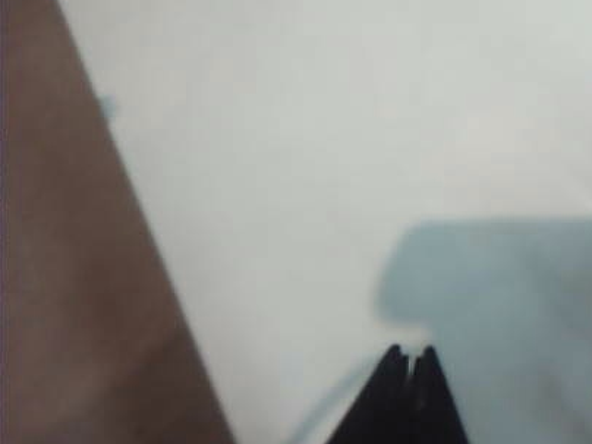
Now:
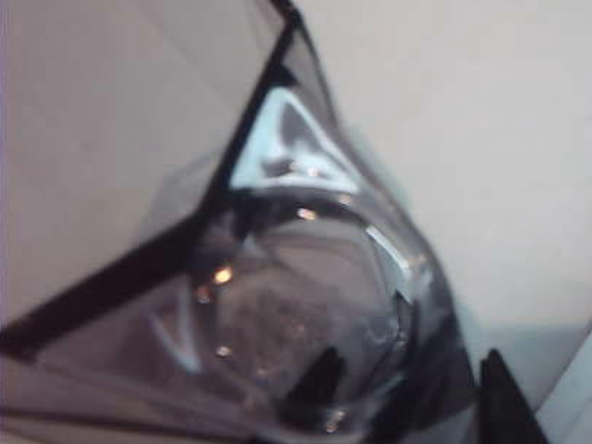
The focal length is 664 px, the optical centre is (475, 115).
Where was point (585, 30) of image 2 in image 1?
out of view
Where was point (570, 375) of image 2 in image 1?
out of view
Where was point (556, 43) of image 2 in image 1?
out of view
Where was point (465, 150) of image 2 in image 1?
out of view
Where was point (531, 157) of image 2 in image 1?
out of view
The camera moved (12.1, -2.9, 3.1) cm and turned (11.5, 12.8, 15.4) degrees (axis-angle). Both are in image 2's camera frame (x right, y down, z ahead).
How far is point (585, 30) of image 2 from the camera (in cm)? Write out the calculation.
Match in image 1: out of view, so can't triangulate
Estimated depth ≈ 22.5 cm
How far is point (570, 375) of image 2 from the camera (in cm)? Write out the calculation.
Match in image 1: out of view, so can't triangulate
Estimated depth ≈ 13.7 cm
